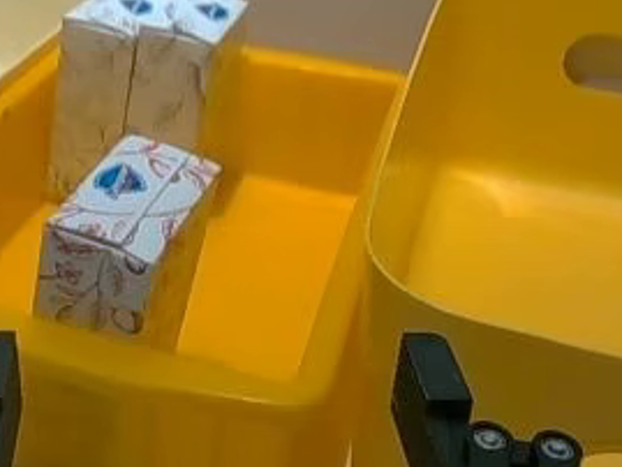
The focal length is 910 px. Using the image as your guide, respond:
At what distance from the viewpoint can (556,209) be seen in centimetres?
49.8

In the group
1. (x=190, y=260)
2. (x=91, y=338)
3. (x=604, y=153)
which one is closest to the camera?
(x=91, y=338)

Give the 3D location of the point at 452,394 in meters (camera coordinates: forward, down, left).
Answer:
(0.165, 0.028, -0.024)

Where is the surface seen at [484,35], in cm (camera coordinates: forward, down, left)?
(47.2, -10.0, -8.5)

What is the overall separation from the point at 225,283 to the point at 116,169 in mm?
143

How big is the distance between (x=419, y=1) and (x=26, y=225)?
23.4 cm

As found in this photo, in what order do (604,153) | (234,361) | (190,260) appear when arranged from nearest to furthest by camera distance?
(190,260) < (234,361) < (604,153)

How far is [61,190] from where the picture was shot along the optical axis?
1.440ft

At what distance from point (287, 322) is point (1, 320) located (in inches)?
6.07

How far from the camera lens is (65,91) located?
1.338ft

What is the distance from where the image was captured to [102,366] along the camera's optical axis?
0.262m

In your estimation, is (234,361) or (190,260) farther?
(234,361)

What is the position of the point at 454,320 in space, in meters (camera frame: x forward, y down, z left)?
(0.219, 0.020, -0.032)

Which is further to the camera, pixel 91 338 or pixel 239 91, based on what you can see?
pixel 239 91

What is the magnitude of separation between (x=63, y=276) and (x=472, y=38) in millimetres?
283

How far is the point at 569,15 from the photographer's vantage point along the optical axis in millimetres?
464

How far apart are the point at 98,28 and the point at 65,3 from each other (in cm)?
14.9

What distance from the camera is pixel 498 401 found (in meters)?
0.228

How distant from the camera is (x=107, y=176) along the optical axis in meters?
0.278

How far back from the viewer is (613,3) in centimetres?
45.9

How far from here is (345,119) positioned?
0.461 m

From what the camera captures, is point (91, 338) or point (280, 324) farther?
point (280, 324)

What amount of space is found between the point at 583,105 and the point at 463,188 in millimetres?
72
